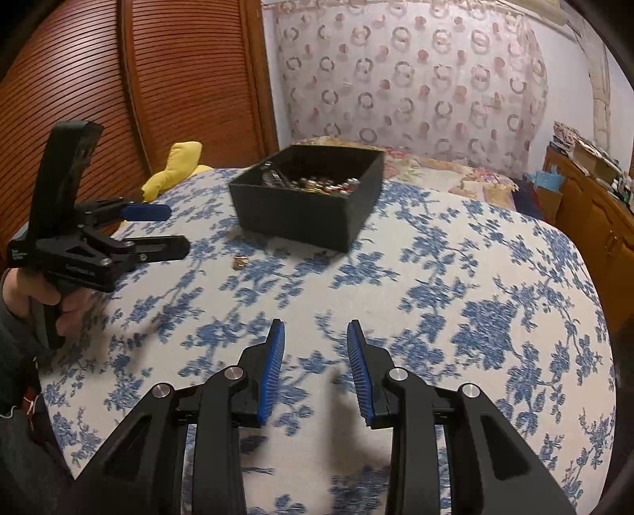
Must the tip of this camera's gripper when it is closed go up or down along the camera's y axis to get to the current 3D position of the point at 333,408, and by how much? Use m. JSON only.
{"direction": "down", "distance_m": 0.044}

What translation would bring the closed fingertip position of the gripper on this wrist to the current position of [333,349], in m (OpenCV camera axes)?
(0.010, 0.016, 0.022)

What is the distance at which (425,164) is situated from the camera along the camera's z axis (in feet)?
3.68

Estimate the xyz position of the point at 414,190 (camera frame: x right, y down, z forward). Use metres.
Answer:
(0.128, -0.099, 0.288)

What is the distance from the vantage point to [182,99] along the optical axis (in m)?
0.73

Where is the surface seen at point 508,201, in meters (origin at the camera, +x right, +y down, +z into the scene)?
(0.866, -0.292, 0.812)

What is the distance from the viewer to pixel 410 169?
3.544 feet

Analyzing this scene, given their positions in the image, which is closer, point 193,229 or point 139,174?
point 193,229

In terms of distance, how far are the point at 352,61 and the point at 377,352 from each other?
7.251 feet

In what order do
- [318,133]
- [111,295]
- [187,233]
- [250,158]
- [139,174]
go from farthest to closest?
[318,133]
[250,158]
[139,174]
[187,233]
[111,295]

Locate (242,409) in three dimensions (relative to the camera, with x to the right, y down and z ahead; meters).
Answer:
(-0.022, 0.043, 0.062)

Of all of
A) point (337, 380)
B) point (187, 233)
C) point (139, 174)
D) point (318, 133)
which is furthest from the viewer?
point (318, 133)

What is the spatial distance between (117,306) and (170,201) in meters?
0.24

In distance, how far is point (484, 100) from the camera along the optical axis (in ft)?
3.93

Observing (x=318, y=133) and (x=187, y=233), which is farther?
(x=318, y=133)

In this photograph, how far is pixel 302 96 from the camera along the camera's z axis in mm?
1839

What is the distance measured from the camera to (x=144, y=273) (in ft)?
0.75

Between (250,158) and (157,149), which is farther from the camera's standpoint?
(250,158)

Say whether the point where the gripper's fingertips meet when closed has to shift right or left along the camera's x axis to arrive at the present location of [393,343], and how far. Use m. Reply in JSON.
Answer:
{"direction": "right", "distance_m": 0.049}

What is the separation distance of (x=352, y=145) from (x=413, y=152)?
0.80 metres

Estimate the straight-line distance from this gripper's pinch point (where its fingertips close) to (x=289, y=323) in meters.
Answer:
0.04

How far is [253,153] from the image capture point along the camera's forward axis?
4.188ft

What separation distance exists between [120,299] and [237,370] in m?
0.23

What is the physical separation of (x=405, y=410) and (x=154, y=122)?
3.528 ft

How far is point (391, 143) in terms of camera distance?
1830 mm

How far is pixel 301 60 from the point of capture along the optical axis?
1585mm

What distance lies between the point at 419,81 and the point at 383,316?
2.05 meters
